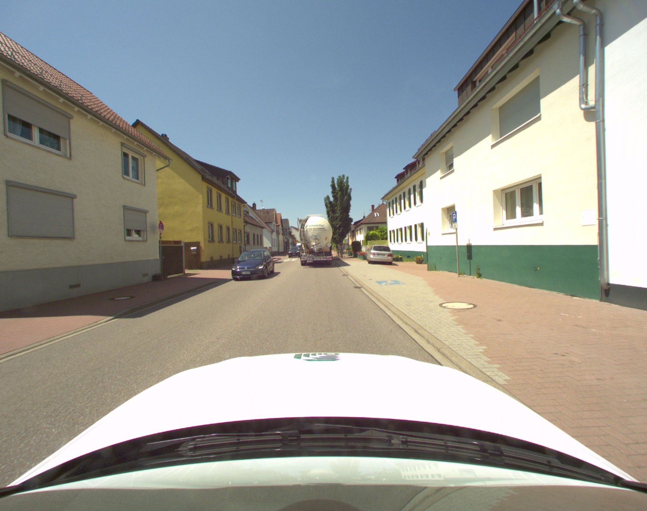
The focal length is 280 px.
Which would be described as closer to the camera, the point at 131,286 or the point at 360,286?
the point at 360,286

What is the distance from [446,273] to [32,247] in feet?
48.4

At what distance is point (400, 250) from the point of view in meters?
32.0

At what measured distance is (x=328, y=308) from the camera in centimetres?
707

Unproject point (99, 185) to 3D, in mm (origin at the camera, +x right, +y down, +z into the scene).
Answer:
(-8789, -2710, 10498)

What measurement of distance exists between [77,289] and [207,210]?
1273 cm

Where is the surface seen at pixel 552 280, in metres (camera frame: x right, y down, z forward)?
(5.81, 0.62, 7.41)

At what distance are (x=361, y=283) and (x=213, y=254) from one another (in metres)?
15.0

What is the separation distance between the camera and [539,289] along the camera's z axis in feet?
25.0

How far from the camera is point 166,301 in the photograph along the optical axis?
29.4 feet

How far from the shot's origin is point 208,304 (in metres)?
8.04

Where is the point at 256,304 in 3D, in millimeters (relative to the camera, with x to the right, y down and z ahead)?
(-1865, 1320, 7601)

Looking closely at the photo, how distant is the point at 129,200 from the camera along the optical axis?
40.2ft

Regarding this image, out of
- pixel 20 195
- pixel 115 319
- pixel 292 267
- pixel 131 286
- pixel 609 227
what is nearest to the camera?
pixel 609 227

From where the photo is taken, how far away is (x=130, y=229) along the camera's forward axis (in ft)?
40.0

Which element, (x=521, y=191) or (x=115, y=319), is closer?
(x=115, y=319)

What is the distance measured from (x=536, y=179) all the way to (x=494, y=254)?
2.70m

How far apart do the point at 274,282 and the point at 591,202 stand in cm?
1042

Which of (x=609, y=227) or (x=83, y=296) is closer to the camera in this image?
(x=609, y=227)

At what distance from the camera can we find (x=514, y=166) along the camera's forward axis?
857cm

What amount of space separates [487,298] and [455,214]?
6475 mm

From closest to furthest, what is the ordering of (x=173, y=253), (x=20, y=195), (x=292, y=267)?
(x=20, y=195) → (x=173, y=253) → (x=292, y=267)

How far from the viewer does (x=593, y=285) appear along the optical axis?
629 cm
